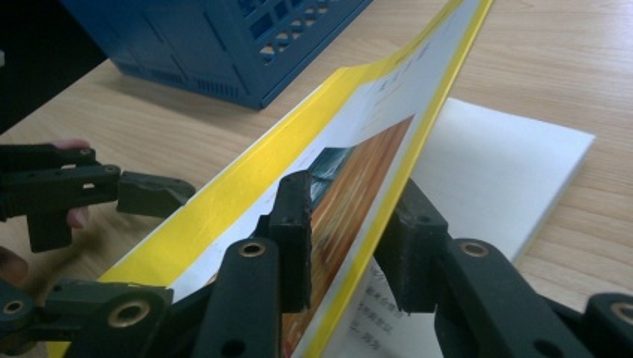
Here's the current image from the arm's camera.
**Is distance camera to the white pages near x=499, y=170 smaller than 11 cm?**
no

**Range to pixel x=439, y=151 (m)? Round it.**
0.17 m

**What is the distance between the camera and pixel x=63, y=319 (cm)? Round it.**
11 cm

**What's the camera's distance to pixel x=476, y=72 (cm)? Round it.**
20 cm

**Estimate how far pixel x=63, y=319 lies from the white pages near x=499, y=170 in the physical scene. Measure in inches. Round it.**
7 in

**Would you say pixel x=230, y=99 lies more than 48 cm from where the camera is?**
no

